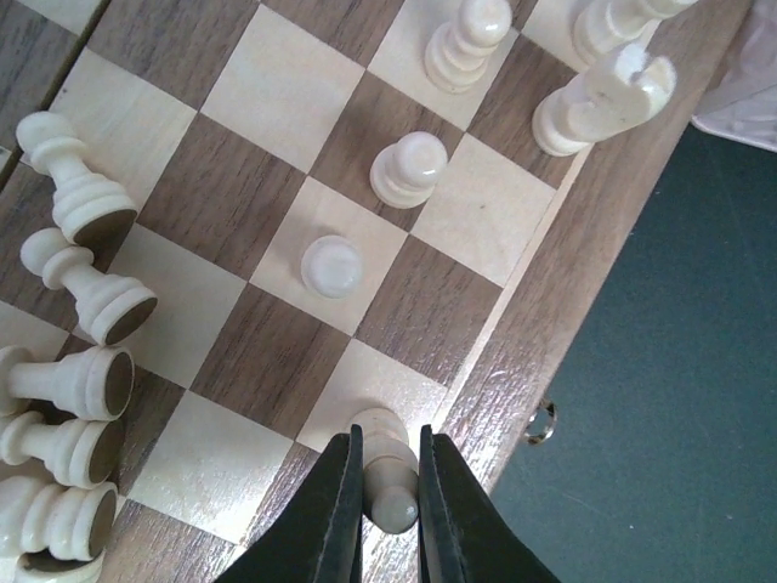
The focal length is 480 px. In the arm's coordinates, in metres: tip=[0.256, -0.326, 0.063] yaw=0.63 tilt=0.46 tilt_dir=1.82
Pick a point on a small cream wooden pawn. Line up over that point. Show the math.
Small cream wooden pawn: pixel (114, 304)
Going straight down, the gripper lands at: (393, 459)
Gap right in the picture ≈ -0.057 m
Gap up in the picture ≈ 0.032 m
Picture right, in the arm's axes = (cos(yaw), sin(yaw)) = (cos(0.63), sin(0.63)) = (0.808, 0.589)
Picture up, in the arm's axes = (-sin(yaw), cos(yaw)) = (-0.589, 0.808)
Move = gap right · picture right + gap up · picture up = -0.057 · (0.808, 0.589) + 0.032 · (-0.589, 0.808) = (-0.065, -0.008) m
Goal = tip + move = (0.256, -0.326) + (-0.065, -0.008) = (0.191, -0.334) m
Length of the move = √((-0.065)² + (-0.008)²) = 0.065 m
Lined up already (within 0.02 m)? 0.065 ≥ 0.02, so no
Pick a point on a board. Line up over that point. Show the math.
Board: pixel (240, 115)
Going straight down, the gripper lands at: (393, 459)
Gap right in the picture ≈ -0.033 m
Gap up in the picture ≈ 0.076 m
Picture right, in the arm's axes = (cos(yaw), sin(yaw)) = (cos(0.63), sin(0.63)) = (0.808, 0.589)
Picture up, in the arm's axes = (-sin(yaw), cos(yaw)) = (-0.589, 0.808)
Move = gap right · picture right + gap up · picture up = -0.033 · (0.808, 0.589) + 0.076 · (-0.589, 0.808) = (-0.071, 0.042) m
Goal = tip + move = (0.256, -0.326) + (-0.071, 0.042) = (0.185, -0.284) m
Length of the move = √((-0.071)² + 0.042²) = 0.082 m
Lined up already (within 0.02 m)? 0.082 ≥ 0.02, so no
